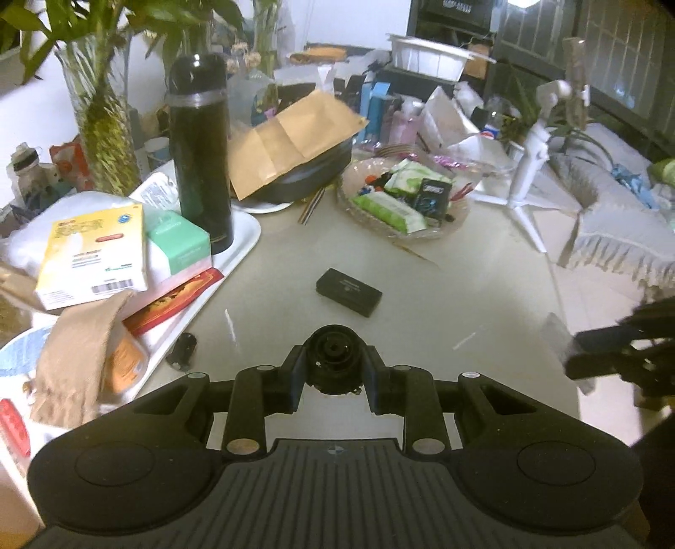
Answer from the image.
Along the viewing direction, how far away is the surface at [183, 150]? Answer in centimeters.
~28.5 centimeters

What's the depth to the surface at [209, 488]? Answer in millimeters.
~46 millimeters

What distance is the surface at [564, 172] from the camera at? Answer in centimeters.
~134.4 centimeters

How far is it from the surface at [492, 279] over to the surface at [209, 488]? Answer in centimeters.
~43.8 centimeters

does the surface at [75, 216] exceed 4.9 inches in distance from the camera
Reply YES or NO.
YES

